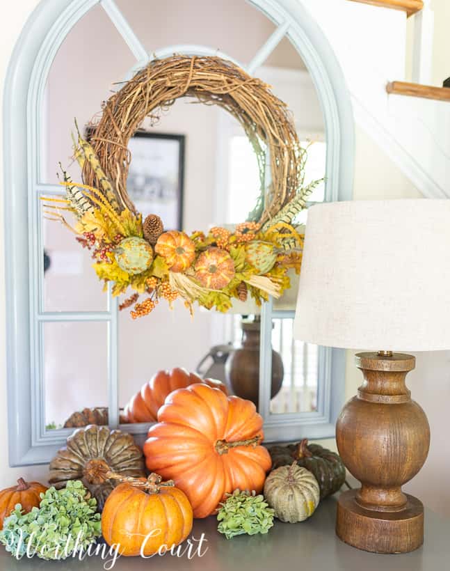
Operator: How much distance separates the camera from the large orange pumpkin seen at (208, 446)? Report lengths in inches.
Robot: 69.0 inches.
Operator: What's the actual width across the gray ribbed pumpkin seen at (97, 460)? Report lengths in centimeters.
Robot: 18.7 centimeters.
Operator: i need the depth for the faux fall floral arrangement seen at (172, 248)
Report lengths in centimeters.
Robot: 178.0 centimeters.
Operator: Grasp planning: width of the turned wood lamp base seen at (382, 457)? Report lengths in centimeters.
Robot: 15.9 centimeters.
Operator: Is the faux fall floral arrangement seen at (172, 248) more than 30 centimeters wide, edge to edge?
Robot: Yes.
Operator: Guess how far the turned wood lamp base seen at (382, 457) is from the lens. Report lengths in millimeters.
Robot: 1637 millimeters.
